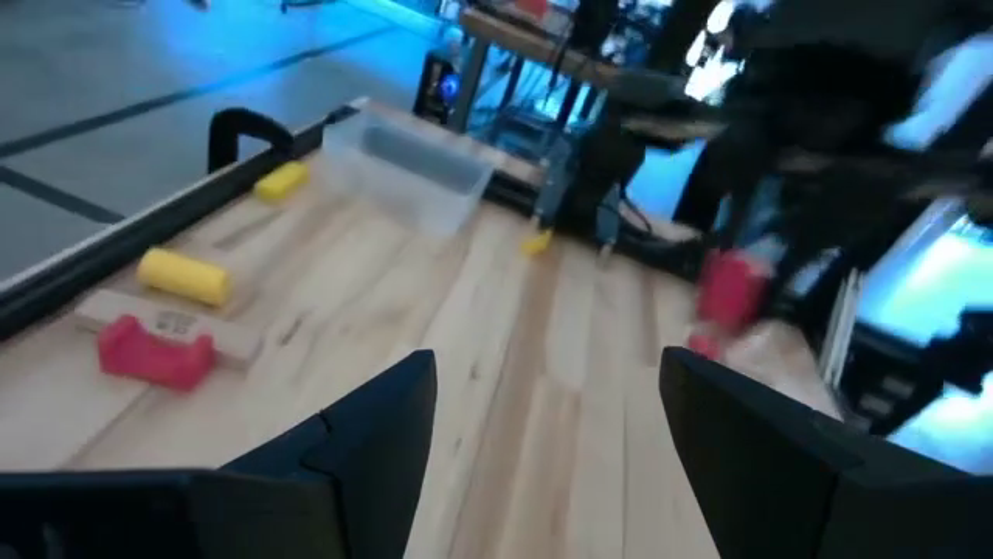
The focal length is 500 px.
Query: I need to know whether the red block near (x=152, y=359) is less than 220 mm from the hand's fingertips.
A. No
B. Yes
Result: A.
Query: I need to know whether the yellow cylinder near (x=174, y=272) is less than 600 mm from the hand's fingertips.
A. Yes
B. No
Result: A.
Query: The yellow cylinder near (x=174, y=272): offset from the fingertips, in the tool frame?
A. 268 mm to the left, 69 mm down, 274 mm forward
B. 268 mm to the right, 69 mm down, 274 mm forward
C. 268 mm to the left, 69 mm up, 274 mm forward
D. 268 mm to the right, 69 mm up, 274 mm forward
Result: A.
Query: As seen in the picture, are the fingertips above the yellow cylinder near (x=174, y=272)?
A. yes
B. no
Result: B.
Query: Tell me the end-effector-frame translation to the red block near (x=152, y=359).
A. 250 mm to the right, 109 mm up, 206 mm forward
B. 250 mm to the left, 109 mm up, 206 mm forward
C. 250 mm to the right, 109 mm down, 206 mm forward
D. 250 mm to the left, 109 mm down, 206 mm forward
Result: D.
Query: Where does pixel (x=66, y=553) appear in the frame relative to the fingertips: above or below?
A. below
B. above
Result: A.
